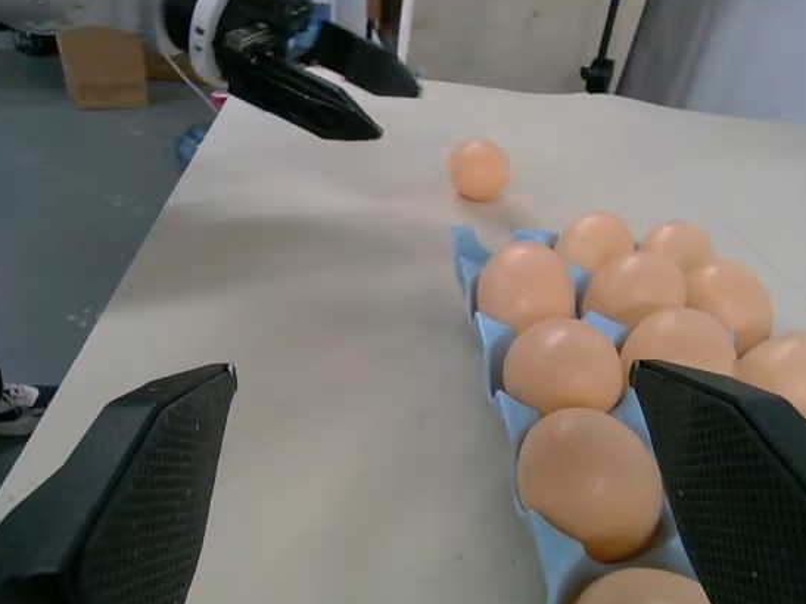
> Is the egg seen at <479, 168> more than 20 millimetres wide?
yes
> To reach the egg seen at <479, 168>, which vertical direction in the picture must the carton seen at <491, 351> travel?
up
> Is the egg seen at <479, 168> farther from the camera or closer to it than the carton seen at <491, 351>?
farther
